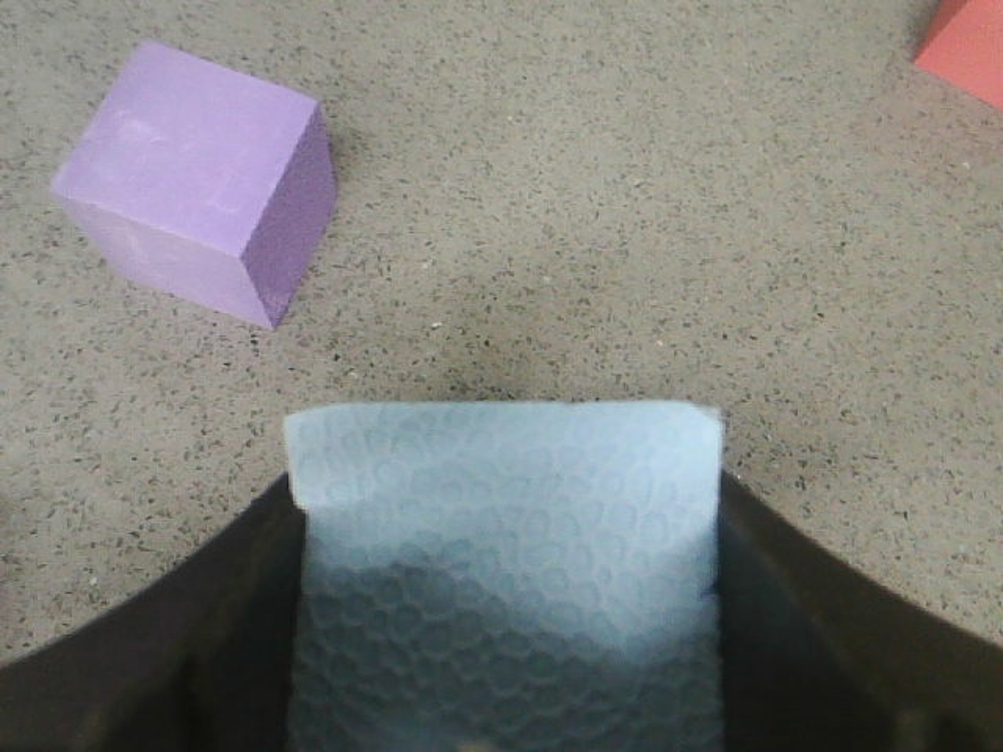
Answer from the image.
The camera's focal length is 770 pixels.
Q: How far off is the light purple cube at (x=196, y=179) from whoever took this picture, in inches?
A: 9.0 in
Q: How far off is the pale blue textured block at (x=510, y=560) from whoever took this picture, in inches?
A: 3.9 in
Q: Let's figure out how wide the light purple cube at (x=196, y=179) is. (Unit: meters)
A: 0.083 m
